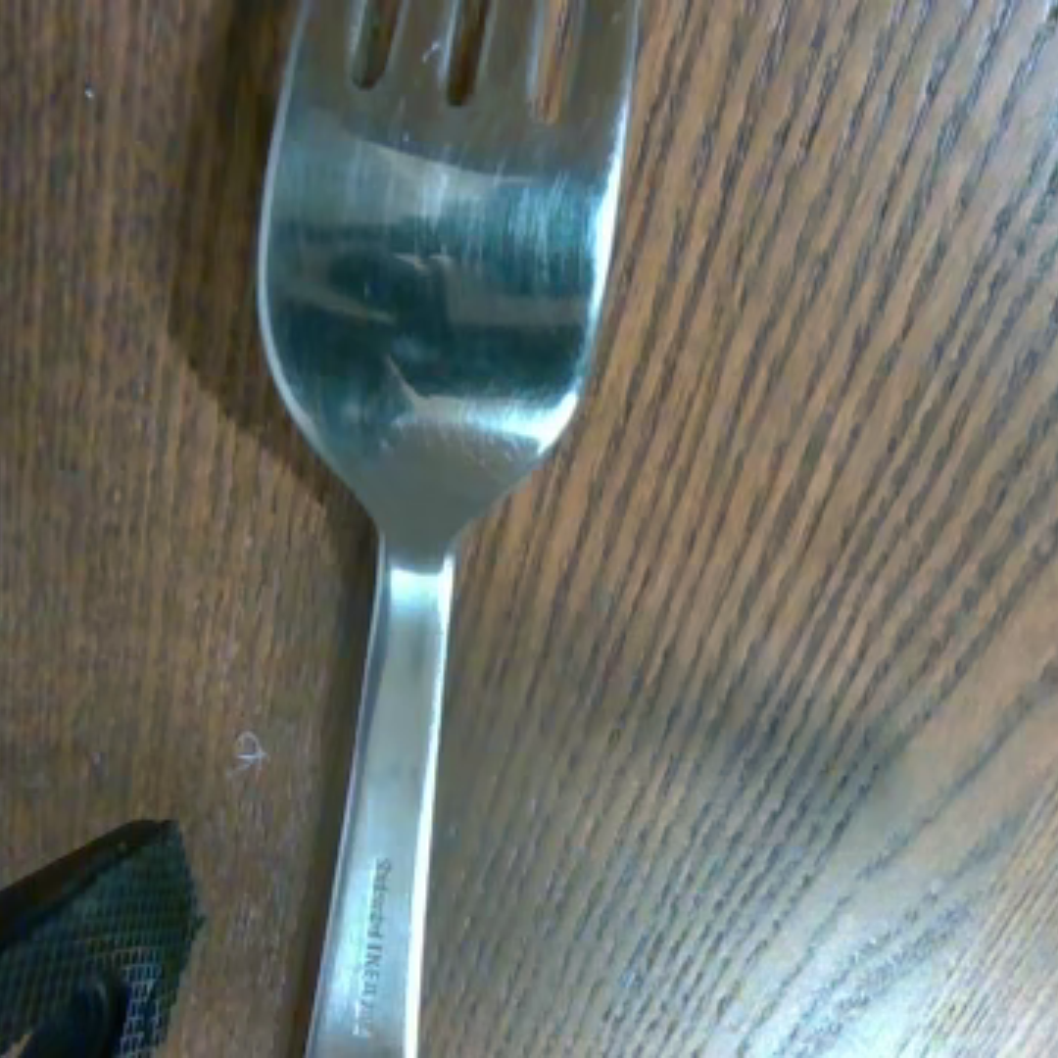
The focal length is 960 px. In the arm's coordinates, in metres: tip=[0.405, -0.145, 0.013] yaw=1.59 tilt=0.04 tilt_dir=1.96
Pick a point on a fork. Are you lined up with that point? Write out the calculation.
Fork: pixel (436, 224)
Going straight down, the gripper lands at: (634, 748)
Gap right in the picture ≈ -0.017 m
Gap up in the picture ≈ 0.061 m
Picture right, in the arm's axes = (cos(yaw), sin(yaw)) = (cos(1.59), sin(1.59)) = (-0.019, 1.000)
Picture up, in the arm's axes = (-sin(yaw), cos(yaw)) = (-1.000, -0.019)
Move = gap right × picture right + gap up × picture up = -0.017 × (-0.019, 1.000) + 0.061 × (-1.000, -0.019) = (-0.061, -0.018) m
Goal = tip + move = (0.405, -0.145) + (-0.061, -0.018) = (0.344, -0.163) m
Length of the move = √((-0.061)² + (-0.018)²) = 0.064 m
Lined up (within 0.02 m)? 0.064 ≥ 0.02, so no
